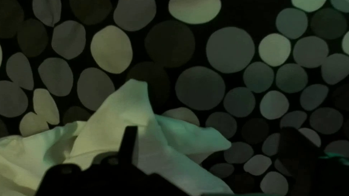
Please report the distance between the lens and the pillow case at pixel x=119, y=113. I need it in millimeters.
Around 206mm
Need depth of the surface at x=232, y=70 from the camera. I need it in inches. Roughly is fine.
Around 10in
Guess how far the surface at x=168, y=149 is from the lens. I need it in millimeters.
Around 209mm
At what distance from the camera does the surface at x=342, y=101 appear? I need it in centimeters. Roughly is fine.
Around 26cm
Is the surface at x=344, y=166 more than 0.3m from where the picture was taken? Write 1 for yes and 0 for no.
0
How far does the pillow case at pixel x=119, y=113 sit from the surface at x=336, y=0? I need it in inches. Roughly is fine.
Around 8in
